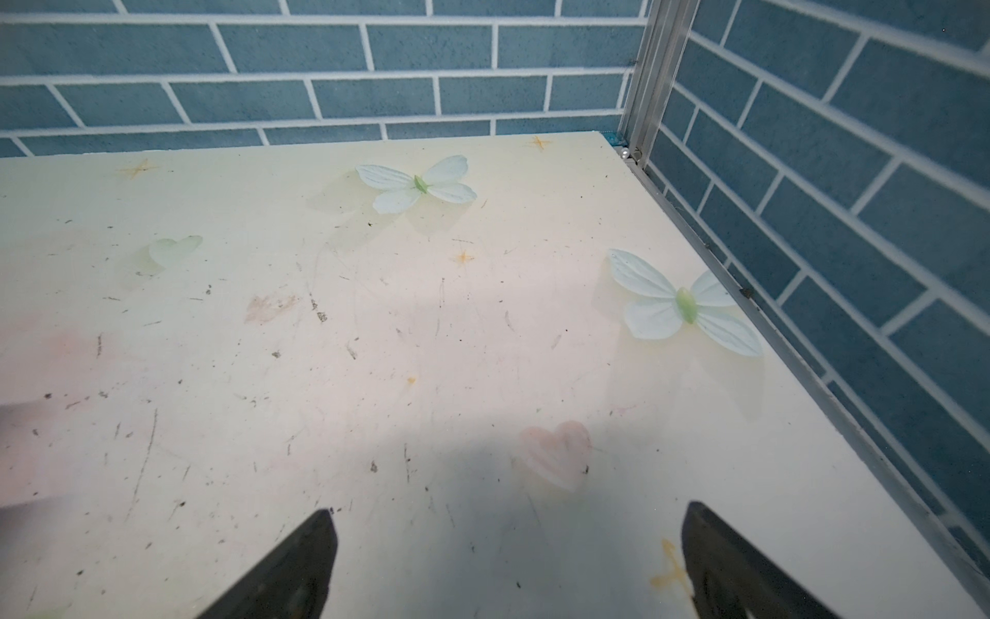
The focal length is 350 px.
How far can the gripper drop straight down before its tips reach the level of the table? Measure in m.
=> 0.067 m.
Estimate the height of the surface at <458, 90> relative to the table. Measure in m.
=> 0.033 m.
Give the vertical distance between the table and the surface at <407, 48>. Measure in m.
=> 0.070 m.
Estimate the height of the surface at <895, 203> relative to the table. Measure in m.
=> 0.067 m.
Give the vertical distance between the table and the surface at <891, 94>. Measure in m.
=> 0.108 m.
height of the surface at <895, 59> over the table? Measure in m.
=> 0.122 m.
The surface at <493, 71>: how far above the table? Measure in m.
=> 0.050 m.
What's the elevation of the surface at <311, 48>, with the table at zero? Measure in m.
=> 0.070 m.
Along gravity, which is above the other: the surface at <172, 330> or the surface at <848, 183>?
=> The surface at <848, 183>.
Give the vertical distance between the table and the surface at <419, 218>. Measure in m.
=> 0.000 m.
